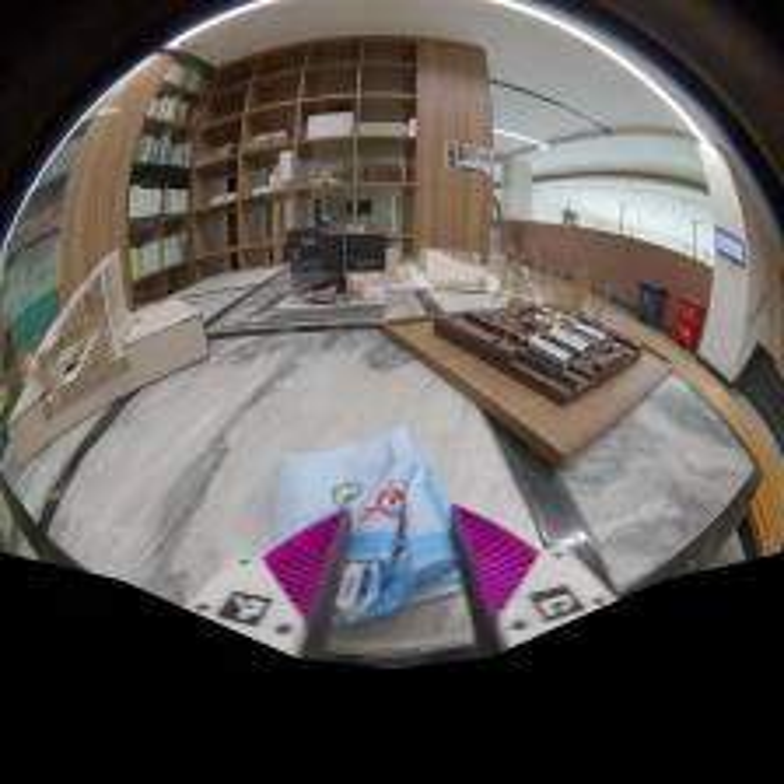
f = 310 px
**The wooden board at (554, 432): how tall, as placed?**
20 millimetres

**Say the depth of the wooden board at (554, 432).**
317 millimetres

